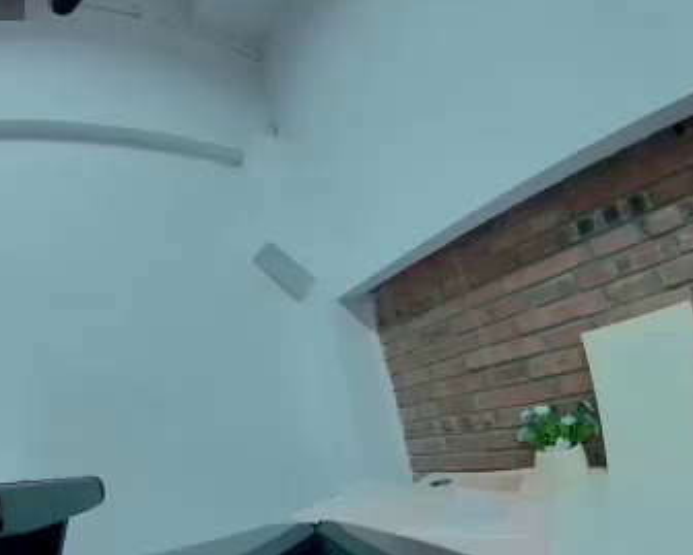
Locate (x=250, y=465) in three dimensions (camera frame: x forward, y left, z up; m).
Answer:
(0.763, 0.280, -0.534)

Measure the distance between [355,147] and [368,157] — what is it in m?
0.078

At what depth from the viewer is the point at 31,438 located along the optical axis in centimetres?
46.4

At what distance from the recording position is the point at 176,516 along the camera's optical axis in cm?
57.1

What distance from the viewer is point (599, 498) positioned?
1.384 feet

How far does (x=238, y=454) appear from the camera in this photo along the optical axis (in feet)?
2.487

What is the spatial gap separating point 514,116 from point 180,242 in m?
1.005

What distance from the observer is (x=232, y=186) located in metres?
1.247

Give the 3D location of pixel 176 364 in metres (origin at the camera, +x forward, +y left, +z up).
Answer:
(0.788, 0.486, -0.226)

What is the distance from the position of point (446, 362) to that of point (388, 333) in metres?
0.248

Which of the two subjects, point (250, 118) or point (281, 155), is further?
point (250, 118)

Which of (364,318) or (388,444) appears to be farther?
(364,318)

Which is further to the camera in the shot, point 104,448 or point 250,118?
point 250,118

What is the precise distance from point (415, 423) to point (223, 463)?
2.078 feet

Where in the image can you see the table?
(644,529)

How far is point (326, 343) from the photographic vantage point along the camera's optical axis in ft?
3.353

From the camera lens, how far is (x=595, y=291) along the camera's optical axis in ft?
2.119

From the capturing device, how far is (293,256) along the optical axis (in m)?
1.070
